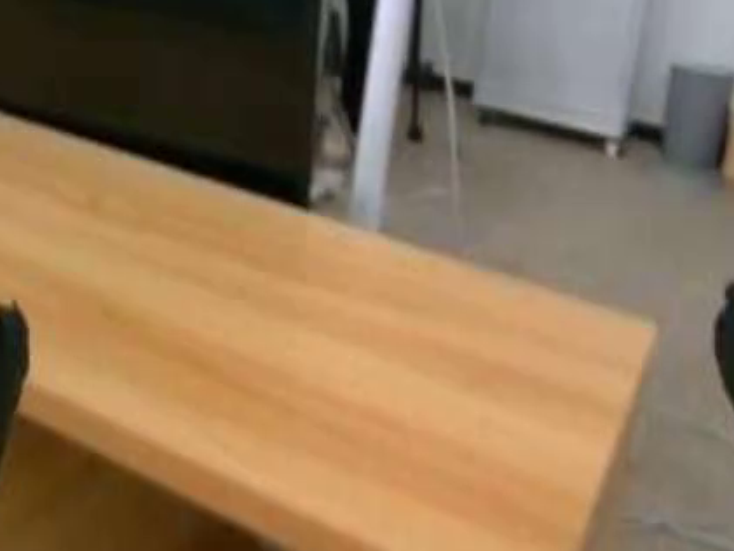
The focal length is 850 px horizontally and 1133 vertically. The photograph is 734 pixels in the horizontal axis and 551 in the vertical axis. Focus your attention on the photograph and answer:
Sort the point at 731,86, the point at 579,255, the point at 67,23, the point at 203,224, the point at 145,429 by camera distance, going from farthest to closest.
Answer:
1. the point at 731,86
2. the point at 579,255
3. the point at 67,23
4. the point at 203,224
5. the point at 145,429

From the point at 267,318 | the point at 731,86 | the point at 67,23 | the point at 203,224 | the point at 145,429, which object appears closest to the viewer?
the point at 145,429

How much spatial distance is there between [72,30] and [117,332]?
39.9cm

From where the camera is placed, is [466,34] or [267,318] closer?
[267,318]

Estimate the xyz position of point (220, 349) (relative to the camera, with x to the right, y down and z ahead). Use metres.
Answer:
(-0.079, 0.030, 0.453)

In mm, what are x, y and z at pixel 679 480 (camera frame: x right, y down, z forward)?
(476, 238, 1335)

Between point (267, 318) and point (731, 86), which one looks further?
point (731, 86)

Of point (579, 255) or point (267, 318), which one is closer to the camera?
point (267, 318)

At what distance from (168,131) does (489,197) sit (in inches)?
73.90

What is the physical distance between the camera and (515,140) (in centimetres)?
324.2

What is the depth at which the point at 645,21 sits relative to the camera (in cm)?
341.0

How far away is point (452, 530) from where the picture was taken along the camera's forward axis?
0.334m

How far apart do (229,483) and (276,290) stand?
17.8 cm

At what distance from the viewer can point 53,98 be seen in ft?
2.638

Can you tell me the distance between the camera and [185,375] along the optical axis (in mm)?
423

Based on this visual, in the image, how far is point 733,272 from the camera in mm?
2235

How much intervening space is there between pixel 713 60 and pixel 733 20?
0.401 feet

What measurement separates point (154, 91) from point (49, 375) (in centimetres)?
37.7

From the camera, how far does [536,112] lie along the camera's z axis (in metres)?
3.282

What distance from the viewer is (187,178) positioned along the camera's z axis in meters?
0.694

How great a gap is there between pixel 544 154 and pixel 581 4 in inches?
17.02

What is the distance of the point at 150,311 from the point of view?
481 mm

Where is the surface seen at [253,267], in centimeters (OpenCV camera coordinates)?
(-7.5, -0.3, 55.5)
